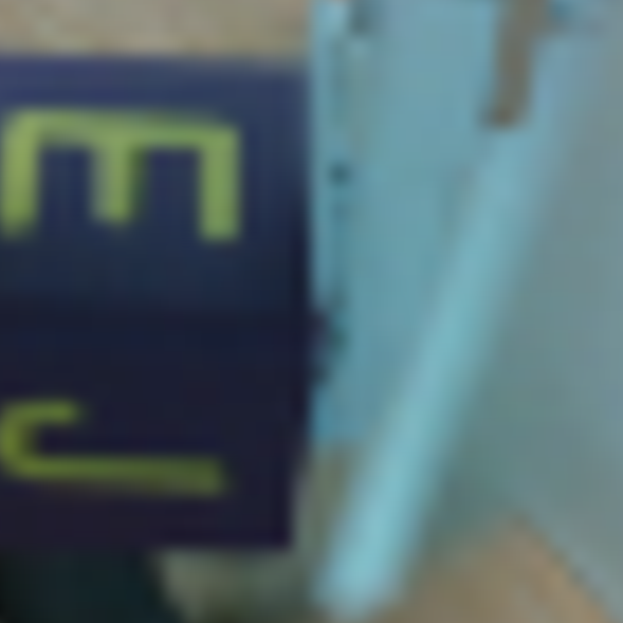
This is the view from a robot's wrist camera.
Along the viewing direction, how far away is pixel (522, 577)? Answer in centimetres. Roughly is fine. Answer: Around 55cm.
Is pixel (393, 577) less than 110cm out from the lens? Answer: yes
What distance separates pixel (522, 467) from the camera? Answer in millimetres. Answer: That's 542mm.
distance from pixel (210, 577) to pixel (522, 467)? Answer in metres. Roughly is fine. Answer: I get 0.09m.
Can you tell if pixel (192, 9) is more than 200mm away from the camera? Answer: yes
